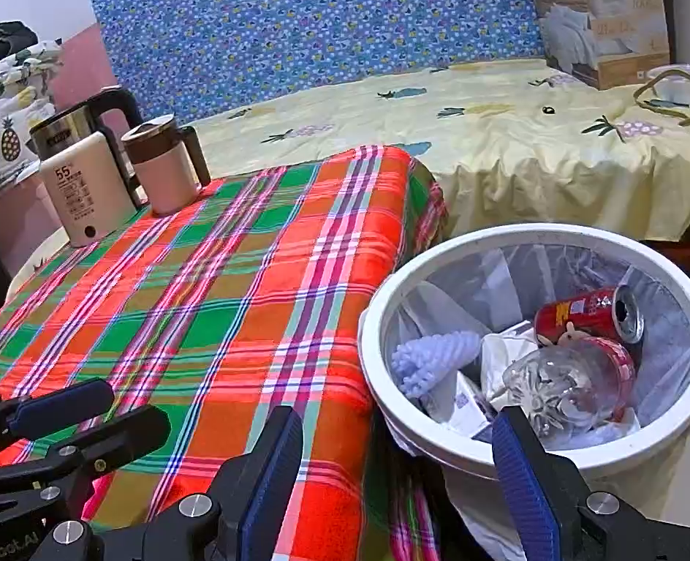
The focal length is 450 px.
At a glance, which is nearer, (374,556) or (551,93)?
(374,556)

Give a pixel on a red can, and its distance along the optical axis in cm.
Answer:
(588, 314), 31.0 cm

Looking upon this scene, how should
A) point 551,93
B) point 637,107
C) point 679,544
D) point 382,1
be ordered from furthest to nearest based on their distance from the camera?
point 382,1 → point 551,93 → point 637,107 → point 679,544

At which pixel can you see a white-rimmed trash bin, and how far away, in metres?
(374, 362), 0.277 metres

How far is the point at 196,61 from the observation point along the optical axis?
5.005 feet

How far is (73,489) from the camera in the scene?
4.44 inches

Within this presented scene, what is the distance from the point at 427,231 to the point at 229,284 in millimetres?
289

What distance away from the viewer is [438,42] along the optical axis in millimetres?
1442

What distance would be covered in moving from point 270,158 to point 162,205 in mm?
435

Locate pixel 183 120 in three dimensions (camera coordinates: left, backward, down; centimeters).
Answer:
(65.8, -165.4, -64.3)

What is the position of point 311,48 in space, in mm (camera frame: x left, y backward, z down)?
(139, -1490, -843)

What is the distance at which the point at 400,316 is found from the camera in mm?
337

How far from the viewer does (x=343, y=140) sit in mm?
1012

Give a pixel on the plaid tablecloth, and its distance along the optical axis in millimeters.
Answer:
[229,289], 401 millimeters

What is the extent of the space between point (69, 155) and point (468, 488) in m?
0.684

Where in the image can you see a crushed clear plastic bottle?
(564, 380)

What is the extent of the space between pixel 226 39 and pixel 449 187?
4.065ft

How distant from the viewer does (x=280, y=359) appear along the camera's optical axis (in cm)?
30.6

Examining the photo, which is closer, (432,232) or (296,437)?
(296,437)

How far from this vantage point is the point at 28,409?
6.60 inches

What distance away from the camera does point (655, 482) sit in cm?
20.7
